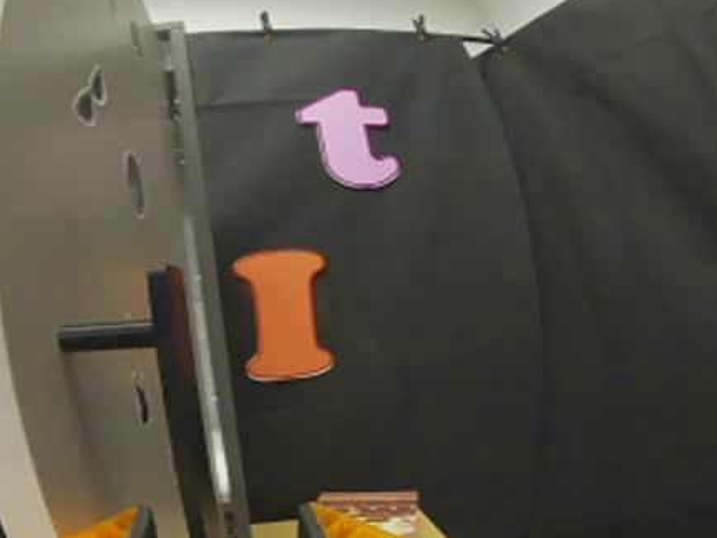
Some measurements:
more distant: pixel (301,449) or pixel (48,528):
Pixel (301,449).
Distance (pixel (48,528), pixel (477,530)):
1258 mm.
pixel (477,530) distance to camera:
1121 mm.
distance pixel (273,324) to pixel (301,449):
308 mm.
